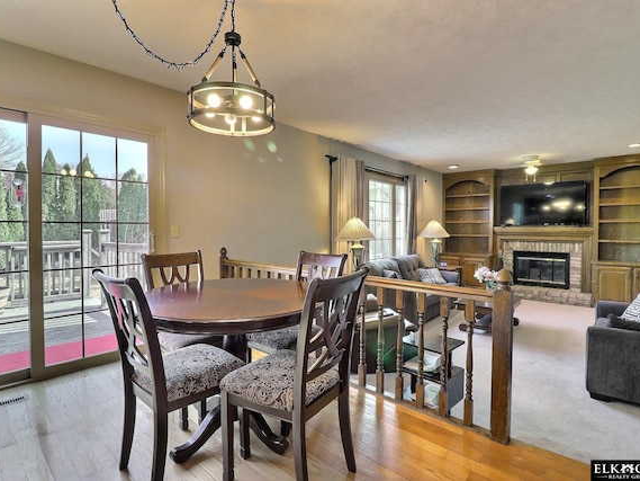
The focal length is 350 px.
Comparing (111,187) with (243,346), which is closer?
(243,346)

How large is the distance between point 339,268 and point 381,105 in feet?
6.66

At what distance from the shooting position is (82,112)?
106 inches

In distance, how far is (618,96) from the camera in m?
3.32

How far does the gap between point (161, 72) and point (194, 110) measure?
4.62ft

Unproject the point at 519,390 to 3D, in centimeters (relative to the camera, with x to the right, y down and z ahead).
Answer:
(168, 126, 296)

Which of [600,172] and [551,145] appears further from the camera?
[600,172]

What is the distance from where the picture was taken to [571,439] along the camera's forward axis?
2.27 m

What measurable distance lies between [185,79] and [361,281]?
2526 mm

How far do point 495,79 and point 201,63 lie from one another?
241cm

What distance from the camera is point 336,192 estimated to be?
4941 millimetres

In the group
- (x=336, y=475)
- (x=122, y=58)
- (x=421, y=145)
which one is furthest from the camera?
(x=421, y=145)

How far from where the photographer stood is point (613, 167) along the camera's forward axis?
6132mm

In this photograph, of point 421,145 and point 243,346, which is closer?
point 243,346

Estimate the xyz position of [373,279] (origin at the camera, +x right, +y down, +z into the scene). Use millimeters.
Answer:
(360, 263, 2326)

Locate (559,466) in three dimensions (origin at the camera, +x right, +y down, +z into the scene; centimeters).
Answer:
(115, 109, 170)

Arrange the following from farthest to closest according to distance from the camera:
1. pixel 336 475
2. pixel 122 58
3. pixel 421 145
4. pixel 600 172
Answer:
pixel 600 172
pixel 421 145
pixel 122 58
pixel 336 475

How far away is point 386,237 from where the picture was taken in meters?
6.42

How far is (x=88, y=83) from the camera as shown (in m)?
2.74

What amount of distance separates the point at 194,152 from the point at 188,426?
2.44 meters

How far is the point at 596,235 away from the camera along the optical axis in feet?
20.6

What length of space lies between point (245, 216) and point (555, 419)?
3.23 m

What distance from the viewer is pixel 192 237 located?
3384 millimetres
